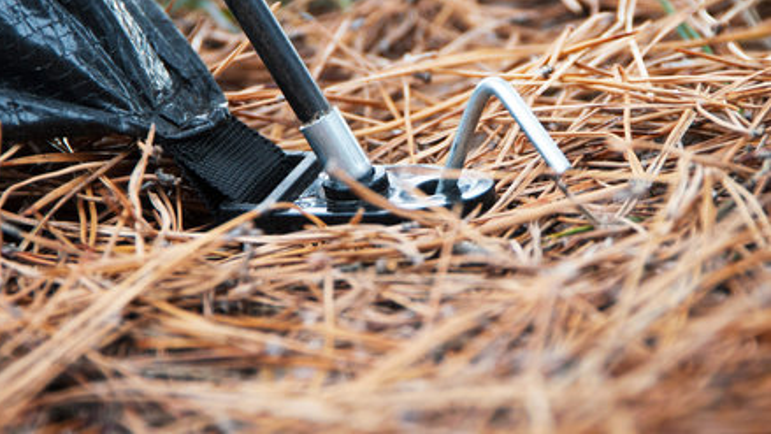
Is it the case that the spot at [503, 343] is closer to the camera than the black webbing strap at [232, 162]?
Yes
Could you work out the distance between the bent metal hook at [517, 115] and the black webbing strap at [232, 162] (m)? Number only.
0.076
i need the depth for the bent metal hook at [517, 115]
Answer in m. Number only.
0.308
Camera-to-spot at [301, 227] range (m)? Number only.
0.324
